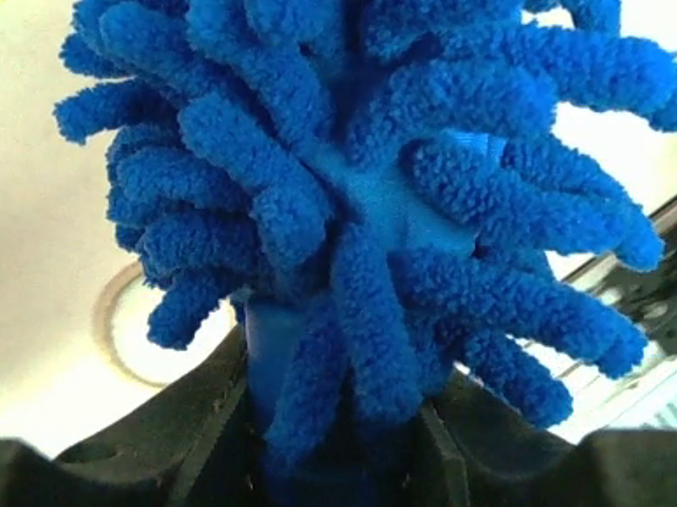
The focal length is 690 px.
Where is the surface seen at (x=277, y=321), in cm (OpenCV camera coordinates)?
(-0.9, 1.0, 9.9)

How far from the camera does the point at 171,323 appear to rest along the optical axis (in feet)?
0.348

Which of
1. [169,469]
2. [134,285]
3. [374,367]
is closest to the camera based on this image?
[169,469]

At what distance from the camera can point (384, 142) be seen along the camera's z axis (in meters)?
0.090

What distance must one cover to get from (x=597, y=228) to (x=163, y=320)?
6.4 centimetres

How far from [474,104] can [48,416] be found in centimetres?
42.7

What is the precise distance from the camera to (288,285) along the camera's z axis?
0.096 metres

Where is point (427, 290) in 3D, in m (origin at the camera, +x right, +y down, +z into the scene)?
(0.012, 0.005, 0.094)

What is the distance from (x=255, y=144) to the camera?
0.090m

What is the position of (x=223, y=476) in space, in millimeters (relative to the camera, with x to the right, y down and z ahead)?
(-13, 26, 80)

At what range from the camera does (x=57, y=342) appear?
0.446 meters

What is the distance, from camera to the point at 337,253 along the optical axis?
92mm

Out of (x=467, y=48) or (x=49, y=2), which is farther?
(x=49, y=2)

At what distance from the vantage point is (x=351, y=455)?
0.096 meters

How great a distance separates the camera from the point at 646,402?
1.516 feet

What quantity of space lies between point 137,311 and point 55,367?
0.207 ft

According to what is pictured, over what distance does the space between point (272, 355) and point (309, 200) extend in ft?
0.078

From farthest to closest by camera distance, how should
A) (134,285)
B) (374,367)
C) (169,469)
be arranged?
(134,285) → (374,367) → (169,469)

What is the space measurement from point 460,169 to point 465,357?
27 mm

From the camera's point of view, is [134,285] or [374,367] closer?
[374,367]

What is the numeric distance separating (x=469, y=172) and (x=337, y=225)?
19mm

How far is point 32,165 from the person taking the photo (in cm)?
46.1
